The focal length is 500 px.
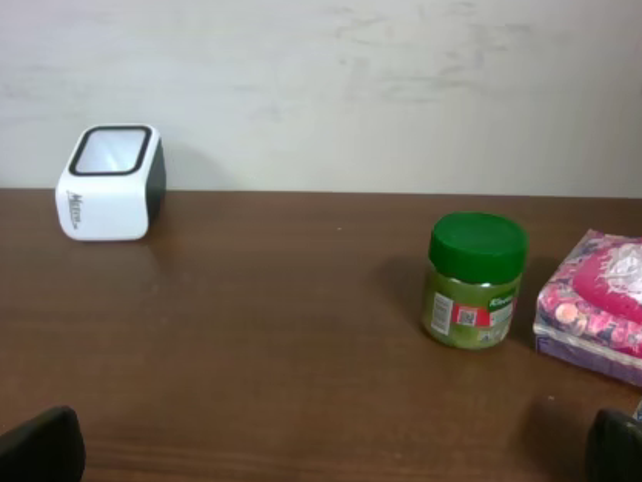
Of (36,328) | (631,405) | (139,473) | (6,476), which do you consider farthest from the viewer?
(36,328)

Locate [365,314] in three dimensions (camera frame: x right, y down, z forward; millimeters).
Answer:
(36, 60, 404)

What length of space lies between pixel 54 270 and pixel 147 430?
234 millimetres

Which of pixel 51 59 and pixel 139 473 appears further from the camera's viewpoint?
pixel 51 59

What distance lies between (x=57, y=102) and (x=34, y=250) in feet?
0.654

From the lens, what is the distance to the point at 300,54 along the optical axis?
0.562m

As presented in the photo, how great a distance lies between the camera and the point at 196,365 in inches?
13.87

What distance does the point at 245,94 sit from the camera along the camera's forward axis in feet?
1.915

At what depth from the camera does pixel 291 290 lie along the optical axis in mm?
434

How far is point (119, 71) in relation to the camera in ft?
1.897

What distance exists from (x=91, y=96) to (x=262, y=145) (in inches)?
8.15

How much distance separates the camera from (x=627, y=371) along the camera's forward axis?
31.6cm

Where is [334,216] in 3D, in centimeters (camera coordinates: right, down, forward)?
(1.6, -2.8, 56.7)

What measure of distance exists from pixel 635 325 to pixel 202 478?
0.898 ft

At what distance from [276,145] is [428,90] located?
0.622 ft

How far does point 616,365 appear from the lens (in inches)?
12.54

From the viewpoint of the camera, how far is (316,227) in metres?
0.544

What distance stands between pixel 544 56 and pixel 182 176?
44.4cm

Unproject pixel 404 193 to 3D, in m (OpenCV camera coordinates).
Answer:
(0.103, -0.059, 0.621)

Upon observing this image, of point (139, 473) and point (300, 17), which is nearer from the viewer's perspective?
point (139, 473)

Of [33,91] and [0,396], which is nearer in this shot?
[0,396]

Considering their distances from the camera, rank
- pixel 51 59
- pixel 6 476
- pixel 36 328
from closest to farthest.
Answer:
pixel 6 476 → pixel 36 328 → pixel 51 59

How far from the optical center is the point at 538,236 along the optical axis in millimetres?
521
